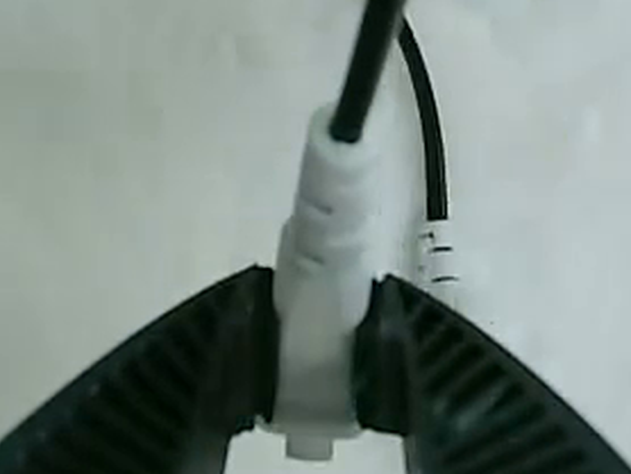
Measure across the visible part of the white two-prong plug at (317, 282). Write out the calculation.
Real size ≈ 1.2 cm
Edge pixels: (275, 276), (370, 290)
Apparent size = √((370 − 275)² + (290 − 276)²) = 96 px
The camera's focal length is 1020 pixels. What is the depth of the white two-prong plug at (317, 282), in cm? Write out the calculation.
Distance = focal length × real size / apparent size = 1020 × 1.2 / 96 = 12.8 cm
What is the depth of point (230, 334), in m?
0.117
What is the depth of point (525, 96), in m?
0.241
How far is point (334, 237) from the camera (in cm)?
11.6
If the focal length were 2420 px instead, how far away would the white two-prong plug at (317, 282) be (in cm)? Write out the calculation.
Distance = focal length × real size / apparent size = 2420 × 1.2 / 96 = 30.2 cm
